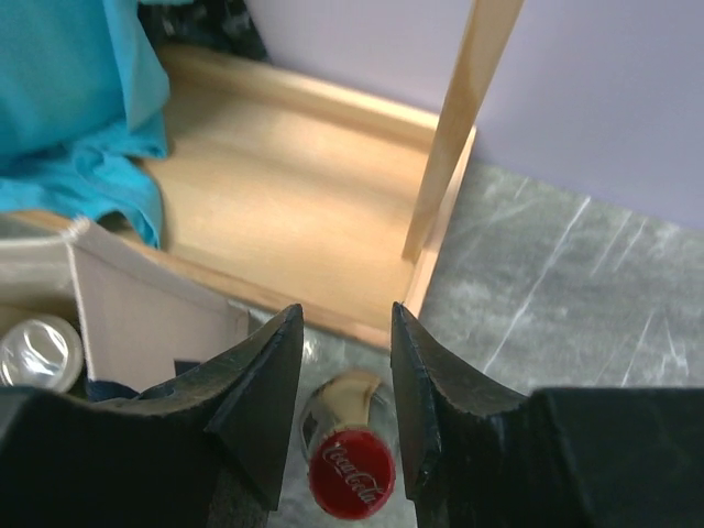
the red cap at column 352, row 476 distance from fingertips = 50 mm.
